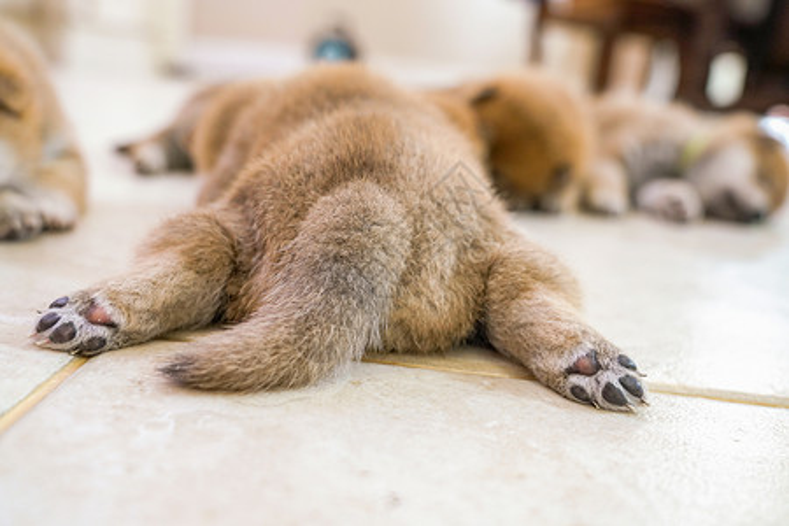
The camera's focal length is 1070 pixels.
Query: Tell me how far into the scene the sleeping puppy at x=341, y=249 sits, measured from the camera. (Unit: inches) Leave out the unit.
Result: 17
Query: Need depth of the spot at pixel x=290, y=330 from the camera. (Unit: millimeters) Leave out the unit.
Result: 416
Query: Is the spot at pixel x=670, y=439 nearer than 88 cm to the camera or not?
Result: Yes
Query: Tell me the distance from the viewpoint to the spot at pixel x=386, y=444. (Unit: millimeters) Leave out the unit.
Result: 387
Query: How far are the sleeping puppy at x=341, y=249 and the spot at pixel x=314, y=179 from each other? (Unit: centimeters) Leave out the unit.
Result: 5
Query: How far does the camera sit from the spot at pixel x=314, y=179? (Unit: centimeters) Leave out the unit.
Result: 47
